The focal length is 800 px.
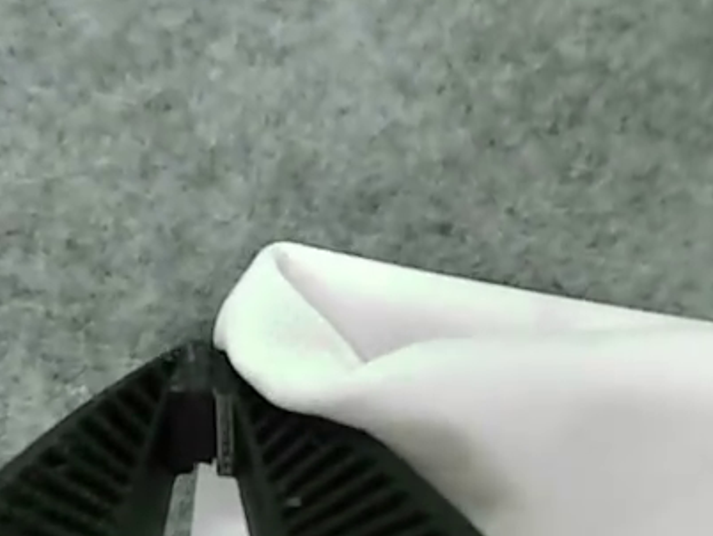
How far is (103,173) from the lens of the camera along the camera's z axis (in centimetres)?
10.5

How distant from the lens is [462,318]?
0.11 metres

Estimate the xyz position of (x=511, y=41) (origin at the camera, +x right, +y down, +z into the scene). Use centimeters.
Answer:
(2.0, -2.9, 10.7)

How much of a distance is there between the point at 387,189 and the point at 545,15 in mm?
30

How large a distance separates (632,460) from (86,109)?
9.0 cm

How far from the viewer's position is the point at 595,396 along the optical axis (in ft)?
0.38

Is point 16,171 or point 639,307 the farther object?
point 639,307

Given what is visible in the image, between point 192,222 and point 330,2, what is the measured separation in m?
0.04

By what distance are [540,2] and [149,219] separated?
58 millimetres

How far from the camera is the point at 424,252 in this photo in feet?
0.38

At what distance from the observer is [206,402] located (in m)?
0.11

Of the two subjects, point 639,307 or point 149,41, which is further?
point 639,307

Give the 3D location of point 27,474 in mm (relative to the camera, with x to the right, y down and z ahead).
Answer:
(-38, 24, 92)

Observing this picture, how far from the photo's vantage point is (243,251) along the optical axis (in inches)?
4.42

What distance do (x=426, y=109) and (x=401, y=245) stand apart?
0.02 meters

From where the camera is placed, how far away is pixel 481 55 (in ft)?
0.35

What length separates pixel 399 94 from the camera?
0.353ft

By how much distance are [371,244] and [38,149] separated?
4.7 centimetres

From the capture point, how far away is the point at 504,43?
10.7 cm

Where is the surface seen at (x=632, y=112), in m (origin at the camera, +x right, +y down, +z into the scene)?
(0.037, -0.021, 0.113)
